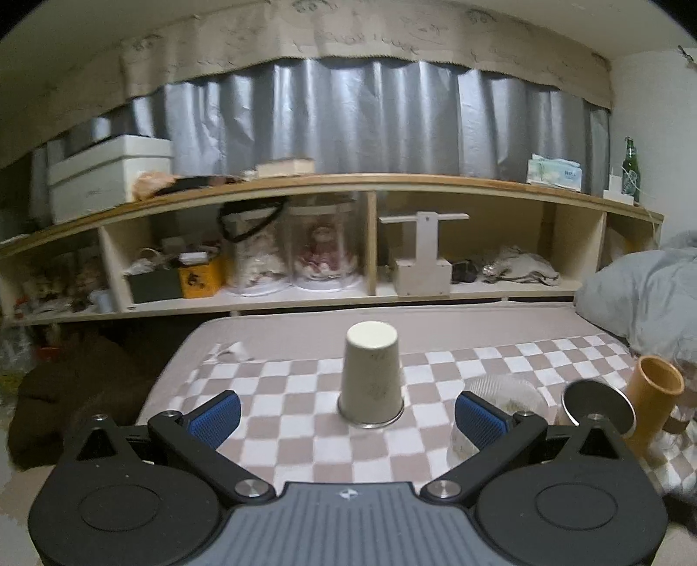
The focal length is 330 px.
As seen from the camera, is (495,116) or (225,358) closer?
(225,358)

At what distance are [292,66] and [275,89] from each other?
9.4cm

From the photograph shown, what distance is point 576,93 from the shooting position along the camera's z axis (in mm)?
764

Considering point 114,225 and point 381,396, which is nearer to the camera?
point 381,396

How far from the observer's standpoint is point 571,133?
33.35 inches

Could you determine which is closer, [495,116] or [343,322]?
[343,322]

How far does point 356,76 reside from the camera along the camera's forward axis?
0.816m

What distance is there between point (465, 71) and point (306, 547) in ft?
3.937

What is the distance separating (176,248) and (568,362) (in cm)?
97.9

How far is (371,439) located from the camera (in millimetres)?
348

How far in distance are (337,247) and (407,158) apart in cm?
41.7

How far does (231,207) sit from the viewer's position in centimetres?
73.9

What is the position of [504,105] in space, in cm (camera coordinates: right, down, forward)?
(53.7, -72.8, 84.4)

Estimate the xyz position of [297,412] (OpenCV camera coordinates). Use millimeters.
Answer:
(-62, 117, 389)

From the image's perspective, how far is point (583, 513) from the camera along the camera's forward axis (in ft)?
0.137

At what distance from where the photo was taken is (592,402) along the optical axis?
9.90 inches

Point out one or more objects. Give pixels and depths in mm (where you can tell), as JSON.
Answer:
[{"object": "checkered cloth", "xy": [305, 392], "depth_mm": 420}, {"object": "cream cup", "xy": [370, 377], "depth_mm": 342}, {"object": "goblet", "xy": [501, 405]}]

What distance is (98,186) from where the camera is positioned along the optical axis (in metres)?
0.601
